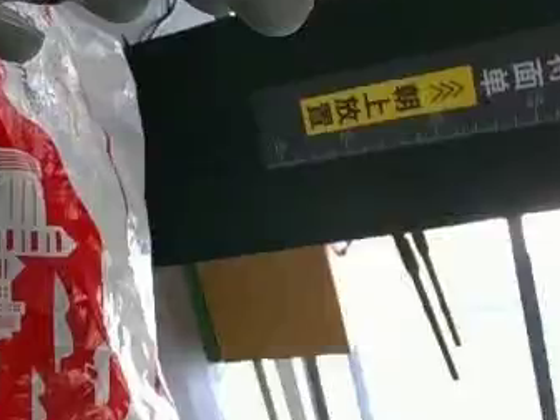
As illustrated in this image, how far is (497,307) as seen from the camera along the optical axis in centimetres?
322.8

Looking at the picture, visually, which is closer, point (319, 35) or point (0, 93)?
point (0, 93)

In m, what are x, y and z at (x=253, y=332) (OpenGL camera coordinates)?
(-0.027, -0.111, -0.654)

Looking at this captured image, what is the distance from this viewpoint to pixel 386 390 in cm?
349.6

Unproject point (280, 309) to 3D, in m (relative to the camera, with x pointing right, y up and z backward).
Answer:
(-0.003, -0.088, -0.644)

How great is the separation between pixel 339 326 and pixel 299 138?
25.0cm

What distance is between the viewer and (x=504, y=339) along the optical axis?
10.669ft

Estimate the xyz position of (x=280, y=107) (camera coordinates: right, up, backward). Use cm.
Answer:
(-0.2, 6.3, -44.3)

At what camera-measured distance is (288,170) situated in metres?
0.45

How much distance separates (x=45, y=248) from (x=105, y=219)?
0.122 ft

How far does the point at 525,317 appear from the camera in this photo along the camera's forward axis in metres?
3.20

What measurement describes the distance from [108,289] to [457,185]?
254 mm

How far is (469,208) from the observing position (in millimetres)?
437

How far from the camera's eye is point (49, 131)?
237mm

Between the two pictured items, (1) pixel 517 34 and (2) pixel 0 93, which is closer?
(2) pixel 0 93

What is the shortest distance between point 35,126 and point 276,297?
1.407ft

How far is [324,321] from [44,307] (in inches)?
17.51

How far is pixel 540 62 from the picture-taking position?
40.9 centimetres

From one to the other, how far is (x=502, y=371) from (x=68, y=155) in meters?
3.28

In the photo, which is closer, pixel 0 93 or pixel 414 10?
pixel 0 93

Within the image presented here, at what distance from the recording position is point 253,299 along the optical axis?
643mm
